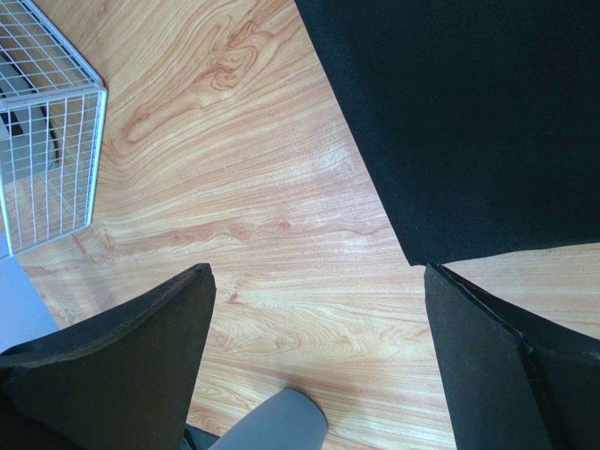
**The table at x=319, y=272 — depth? Roughly is fine. Use a full sentence.**
Seen from the camera, the table at x=319, y=272 lies at a depth of 26 cm.

**depth of the surface at x=267, y=269
Roughly is fine. Use a full sentence.**
The distance from the camera to the surface at x=267, y=269 comes out to 30 cm.

**Give me the depth of the surface at x=459, y=427. Roughly is fine. Use a full sentence.**
The camera sees the surface at x=459, y=427 at a depth of 11 cm.

**Is the surface at x=181, y=55 or the surface at x=395, y=130 the nearer one? Use a full sentence.**
Weighing the surface at x=181, y=55 against the surface at x=395, y=130 for camera distance, the nearer is the surface at x=395, y=130.

**Give an estimate of the distance between the table at x=319, y=272 and the surface at x=395, y=130. Roughly is fine. Use a full sentence.**
The Euclidean distance from the table at x=319, y=272 to the surface at x=395, y=130 measures 12 cm.

**Report the depth value at the surface at x=41, y=343. Roughly is fine. Use a full sentence.**
Measured from the camera, the surface at x=41, y=343 is 8 cm away.

**Tell me the distance from the viewpoint to the surface at x=347, y=122. Roughly is fine. Use a full sentence.**
In this image, the depth of the surface at x=347, y=122 is roughly 19 cm.

**distance the surface at x=41, y=343 and the surface at x=181, y=55
Roughly is fine. Use a full sentence.**
A straight line from the surface at x=41, y=343 to the surface at x=181, y=55 would be 22 cm long.

